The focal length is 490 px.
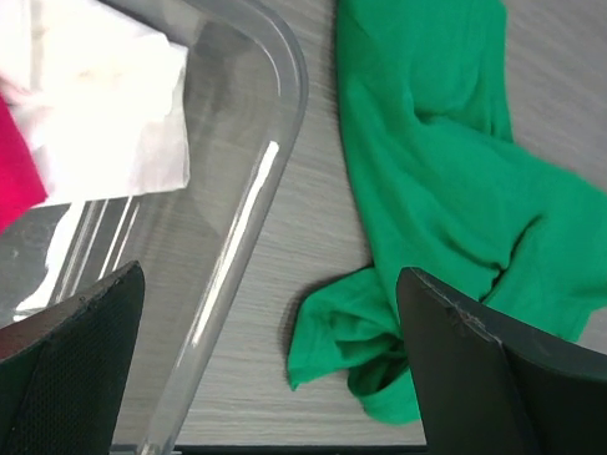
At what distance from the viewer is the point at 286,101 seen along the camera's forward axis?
237 mm

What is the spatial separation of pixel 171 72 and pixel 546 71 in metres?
0.345

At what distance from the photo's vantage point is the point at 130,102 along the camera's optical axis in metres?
0.258

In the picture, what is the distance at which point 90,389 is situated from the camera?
0.339 feet

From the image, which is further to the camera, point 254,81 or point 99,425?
point 254,81

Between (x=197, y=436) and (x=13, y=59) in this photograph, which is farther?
(x=197, y=436)

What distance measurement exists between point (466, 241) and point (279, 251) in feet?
0.494

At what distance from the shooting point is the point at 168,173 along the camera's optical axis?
28.4 centimetres

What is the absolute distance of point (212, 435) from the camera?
376 millimetres

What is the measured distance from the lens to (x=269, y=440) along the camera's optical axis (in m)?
0.405

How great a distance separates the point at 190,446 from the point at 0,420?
1.092ft

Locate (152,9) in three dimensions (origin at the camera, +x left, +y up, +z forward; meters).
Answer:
(0.087, 0.126, 0.274)

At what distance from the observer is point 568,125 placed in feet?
1.558

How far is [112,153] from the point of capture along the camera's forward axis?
0.277 meters

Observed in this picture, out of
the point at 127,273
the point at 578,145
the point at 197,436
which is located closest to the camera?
the point at 127,273

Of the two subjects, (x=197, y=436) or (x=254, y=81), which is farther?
(x=197, y=436)

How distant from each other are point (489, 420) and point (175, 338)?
282 millimetres

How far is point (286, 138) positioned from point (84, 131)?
0.116 m

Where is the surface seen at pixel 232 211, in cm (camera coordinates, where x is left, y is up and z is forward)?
(3.5, 0.8, 24.3)

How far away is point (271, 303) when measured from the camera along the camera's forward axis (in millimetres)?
368

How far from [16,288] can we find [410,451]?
398 millimetres

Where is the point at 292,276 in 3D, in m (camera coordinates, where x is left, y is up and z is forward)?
(0.009, -0.036, 0.370)

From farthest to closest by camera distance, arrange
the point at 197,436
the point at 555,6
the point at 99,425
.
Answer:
the point at 555,6 → the point at 197,436 → the point at 99,425
